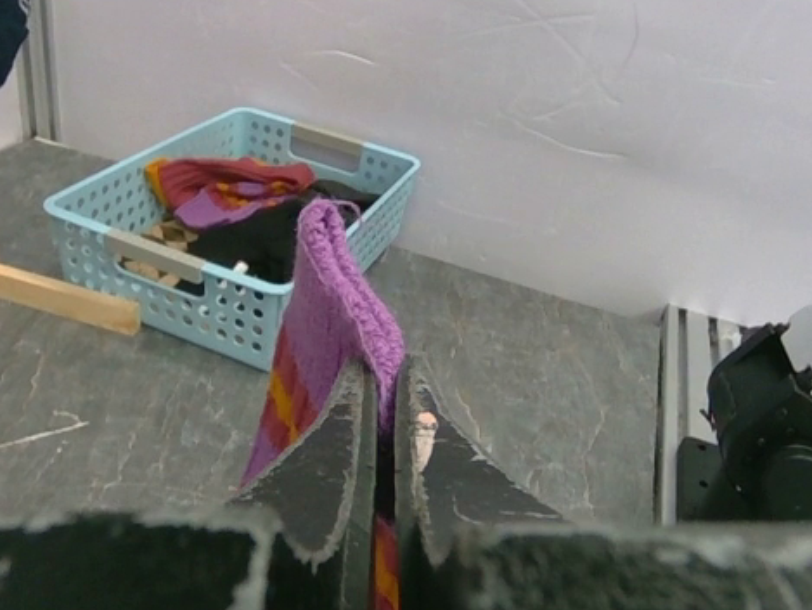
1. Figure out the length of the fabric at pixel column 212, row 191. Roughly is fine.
About 0.13 m
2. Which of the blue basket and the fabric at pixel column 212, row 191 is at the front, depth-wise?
The blue basket
